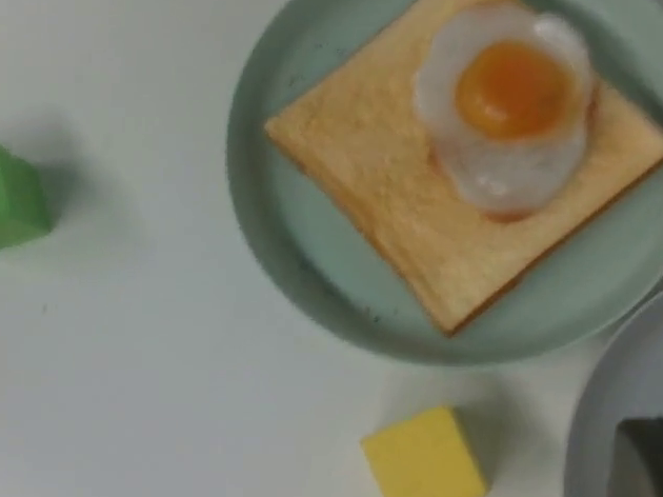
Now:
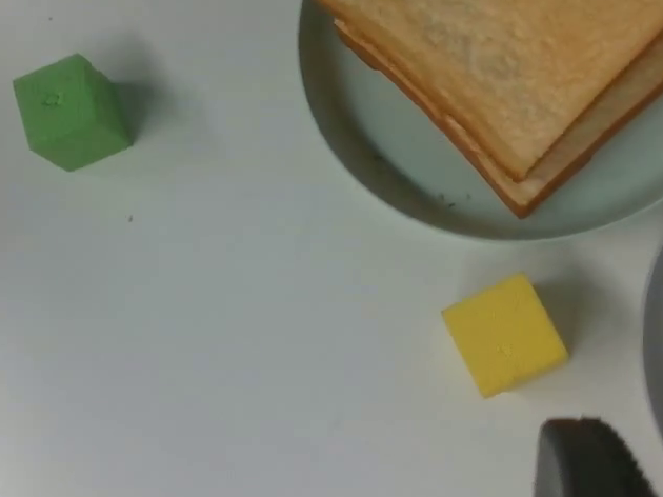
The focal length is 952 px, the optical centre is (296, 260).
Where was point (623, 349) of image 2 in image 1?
[545, 482]
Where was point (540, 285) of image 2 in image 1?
[463, 411]
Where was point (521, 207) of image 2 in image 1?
[448, 329]
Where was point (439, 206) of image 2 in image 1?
[365, 321]
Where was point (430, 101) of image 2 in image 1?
[360, 214]
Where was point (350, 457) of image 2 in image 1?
out of view
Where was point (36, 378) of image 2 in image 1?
out of view
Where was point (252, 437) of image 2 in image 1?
out of view
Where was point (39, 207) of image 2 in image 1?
out of view
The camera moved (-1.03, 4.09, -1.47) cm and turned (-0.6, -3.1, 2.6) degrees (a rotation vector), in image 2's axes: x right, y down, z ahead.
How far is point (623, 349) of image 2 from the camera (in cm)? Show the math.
In image 1: (545, 482)
Lens distortion: small
Without the rotation = (545, 482) rotated by (0.6, 3.1, -2.6) degrees = (610, 462)
Shift in y = 462 - 349 = 113 px
Pixels from centre = 462 - 260 = 202 px
Depth = (focal length × move down - pixels from centre × move ahead) / shift = (952 × 4.09 - 202 × (-1.47)) / 113 = (3893.68 - (-296.94)) / 113 = 4190.62 / 113 = 37.1 cm
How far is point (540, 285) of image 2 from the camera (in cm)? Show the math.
In image 1: (463, 411)
Lens distortion: small
Without the rotation = (463, 411) rotated by (0.6, 3.1, -2.6) degrees = (523, 393)
Shift in y = 393 - 285 = 108 px
Pixels from centre = 393 - 260 = 133 px
Depth = (focal length × move down - pixels from centre × move ahead) / shift = (952 × 4.09 - 133 × (-1.47)) / 108 = (3893.68 - (-195.51)) / 108 = 4089.19 / 108 = 37.9 cm
